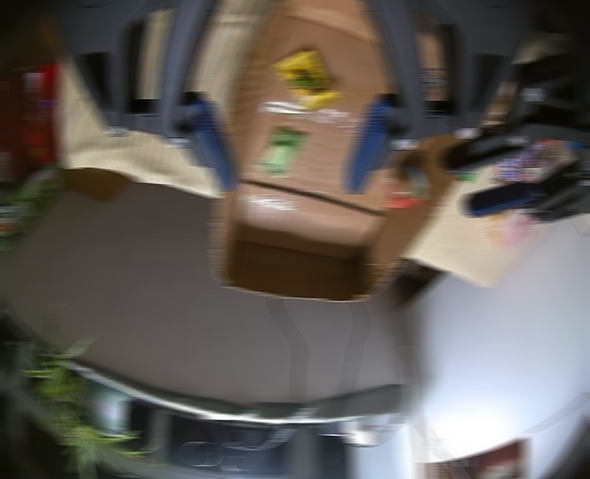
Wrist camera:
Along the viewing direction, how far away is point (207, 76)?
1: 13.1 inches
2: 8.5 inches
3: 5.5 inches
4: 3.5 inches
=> 3
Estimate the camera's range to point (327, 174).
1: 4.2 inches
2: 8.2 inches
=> 2
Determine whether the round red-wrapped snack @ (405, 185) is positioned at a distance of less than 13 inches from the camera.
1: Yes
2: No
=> 1
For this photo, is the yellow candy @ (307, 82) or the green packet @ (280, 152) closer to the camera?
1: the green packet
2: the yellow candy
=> 2
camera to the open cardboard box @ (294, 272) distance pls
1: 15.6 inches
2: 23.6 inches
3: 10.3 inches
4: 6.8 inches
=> 3
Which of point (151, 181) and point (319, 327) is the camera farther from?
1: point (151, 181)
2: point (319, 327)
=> 2
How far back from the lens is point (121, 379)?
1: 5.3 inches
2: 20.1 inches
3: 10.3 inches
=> 3
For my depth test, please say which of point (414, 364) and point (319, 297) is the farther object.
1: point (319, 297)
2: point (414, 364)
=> 2
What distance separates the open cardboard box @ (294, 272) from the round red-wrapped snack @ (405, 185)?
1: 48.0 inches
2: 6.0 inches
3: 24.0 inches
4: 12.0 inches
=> 2
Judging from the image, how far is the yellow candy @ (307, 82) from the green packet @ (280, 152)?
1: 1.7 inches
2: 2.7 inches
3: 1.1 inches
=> 2
